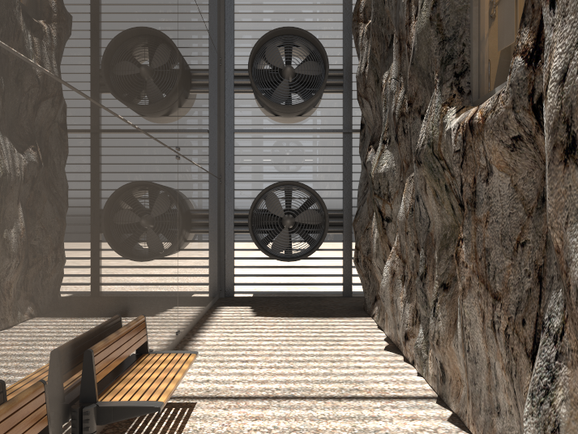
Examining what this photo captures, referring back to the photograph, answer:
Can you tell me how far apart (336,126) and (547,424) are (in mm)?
12490

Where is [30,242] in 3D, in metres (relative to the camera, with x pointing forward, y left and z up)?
(3.99, 1.44, -0.14)

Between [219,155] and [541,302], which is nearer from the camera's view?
[541,302]

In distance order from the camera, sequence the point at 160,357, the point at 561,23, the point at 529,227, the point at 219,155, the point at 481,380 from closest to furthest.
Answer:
the point at 561,23
the point at 529,227
the point at 481,380
the point at 160,357
the point at 219,155

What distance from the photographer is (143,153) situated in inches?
282

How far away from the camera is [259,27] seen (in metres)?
15.7

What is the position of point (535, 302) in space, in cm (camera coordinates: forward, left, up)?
(422, -145, -50)

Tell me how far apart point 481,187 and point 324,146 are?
10.7 m

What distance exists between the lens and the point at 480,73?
5928 mm

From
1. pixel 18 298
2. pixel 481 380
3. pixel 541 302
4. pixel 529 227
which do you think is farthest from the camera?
pixel 481 380

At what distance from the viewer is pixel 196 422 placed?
5.86 m

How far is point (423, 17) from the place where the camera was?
733 cm

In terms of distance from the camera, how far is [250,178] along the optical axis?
51.5ft

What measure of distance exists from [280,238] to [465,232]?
939cm

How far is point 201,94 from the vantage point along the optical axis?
39.3 ft

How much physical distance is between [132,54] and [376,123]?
616 cm

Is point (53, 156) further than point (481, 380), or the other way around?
point (481, 380)

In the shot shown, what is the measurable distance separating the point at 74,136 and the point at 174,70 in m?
4.51

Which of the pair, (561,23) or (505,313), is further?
(505,313)

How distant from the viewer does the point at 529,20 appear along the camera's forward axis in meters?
4.31

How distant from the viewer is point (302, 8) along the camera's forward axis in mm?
15728

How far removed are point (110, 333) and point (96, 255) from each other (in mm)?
793

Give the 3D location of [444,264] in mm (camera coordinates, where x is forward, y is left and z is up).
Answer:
(6537, -1415, -435)
